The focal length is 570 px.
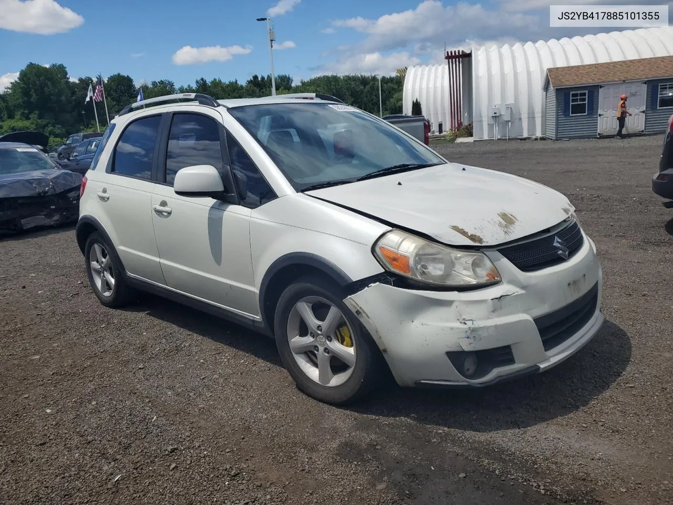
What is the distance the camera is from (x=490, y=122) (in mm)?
33094

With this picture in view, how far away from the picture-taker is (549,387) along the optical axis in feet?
11.1

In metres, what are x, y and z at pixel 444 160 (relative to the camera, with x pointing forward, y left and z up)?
(4.61, -0.87, 0.74)

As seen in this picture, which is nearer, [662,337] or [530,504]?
[530,504]

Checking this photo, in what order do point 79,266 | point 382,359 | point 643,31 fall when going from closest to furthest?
point 382,359
point 79,266
point 643,31

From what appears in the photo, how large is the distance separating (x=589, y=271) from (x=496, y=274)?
806mm

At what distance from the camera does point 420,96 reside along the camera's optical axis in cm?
4403

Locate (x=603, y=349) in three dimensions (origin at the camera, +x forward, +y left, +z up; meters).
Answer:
(3.86, -1.81, -0.65)

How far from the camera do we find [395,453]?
9.35 ft

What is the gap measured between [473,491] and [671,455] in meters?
0.98

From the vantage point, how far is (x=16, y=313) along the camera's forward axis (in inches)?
224

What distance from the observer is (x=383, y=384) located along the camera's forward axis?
3.22 metres

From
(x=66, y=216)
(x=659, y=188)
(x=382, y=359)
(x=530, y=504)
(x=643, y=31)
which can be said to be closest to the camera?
(x=530, y=504)

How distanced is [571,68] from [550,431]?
29.7 m

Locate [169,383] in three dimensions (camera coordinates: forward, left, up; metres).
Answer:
(3.86, 1.13, -0.89)

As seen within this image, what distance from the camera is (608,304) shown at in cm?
470

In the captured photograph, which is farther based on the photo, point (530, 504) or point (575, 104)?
point (575, 104)

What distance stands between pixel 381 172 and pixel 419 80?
43.3m

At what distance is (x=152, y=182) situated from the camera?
4570 mm

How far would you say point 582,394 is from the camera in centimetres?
329

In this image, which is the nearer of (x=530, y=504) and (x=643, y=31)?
(x=530, y=504)

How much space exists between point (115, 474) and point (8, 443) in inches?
33.1

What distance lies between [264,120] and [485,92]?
31.3 m
